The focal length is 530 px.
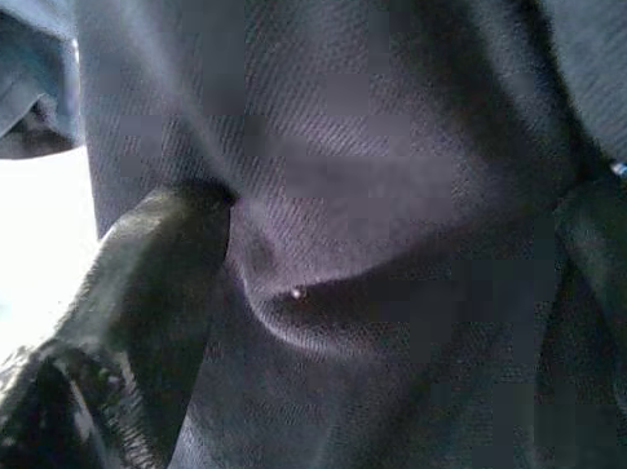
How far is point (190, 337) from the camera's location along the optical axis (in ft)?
0.249

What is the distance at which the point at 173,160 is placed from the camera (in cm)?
9.2

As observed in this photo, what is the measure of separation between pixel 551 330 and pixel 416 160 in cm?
5.0

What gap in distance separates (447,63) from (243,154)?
1.34 inches

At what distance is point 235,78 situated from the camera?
0.072 meters

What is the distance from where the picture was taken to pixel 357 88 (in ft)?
0.231

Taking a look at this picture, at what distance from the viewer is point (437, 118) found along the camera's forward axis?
0.246 ft

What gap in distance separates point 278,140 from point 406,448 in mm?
73

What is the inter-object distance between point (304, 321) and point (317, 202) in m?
0.028

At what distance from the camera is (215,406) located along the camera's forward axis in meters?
0.109

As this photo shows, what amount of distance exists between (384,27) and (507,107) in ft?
0.080

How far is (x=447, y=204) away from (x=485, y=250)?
0.054 feet

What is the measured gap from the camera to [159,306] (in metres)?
0.066

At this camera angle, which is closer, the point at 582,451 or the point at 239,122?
the point at 239,122

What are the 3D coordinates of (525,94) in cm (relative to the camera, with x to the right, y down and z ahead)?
(3.2, -2.1, 7.6)

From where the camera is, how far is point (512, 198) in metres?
0.089

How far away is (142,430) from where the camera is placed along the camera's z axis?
0.063 m

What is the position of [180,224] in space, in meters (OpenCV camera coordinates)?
(-0.019, -0.002, 0.076)

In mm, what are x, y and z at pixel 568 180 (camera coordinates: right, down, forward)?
(45, -10, 90)

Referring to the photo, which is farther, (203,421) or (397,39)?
(203,421)

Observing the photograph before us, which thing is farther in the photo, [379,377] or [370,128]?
[379,377]
